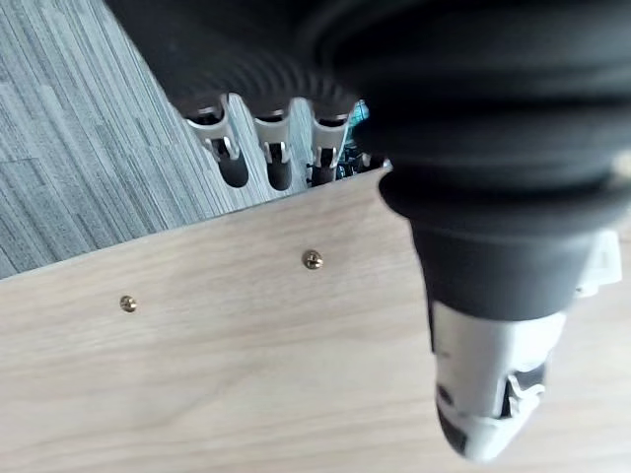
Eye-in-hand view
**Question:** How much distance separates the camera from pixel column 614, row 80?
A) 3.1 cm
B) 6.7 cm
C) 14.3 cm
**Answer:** A

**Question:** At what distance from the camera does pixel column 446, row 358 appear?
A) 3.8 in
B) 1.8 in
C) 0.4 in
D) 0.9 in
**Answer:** B

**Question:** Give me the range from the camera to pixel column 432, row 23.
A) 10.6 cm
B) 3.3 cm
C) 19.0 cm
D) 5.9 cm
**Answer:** B

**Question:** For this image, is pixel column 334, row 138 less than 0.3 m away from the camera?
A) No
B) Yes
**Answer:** B

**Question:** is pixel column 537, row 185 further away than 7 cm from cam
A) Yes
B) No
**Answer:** B

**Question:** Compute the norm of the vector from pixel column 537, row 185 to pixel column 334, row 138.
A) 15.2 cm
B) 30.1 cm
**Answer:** A

